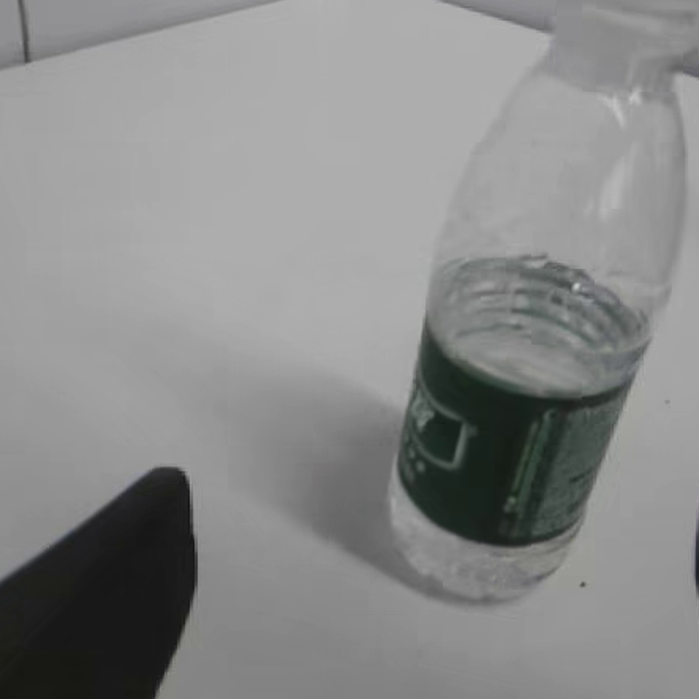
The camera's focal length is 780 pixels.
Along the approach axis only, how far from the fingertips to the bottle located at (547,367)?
5.4 cm
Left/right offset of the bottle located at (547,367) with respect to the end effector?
2.3 cm right
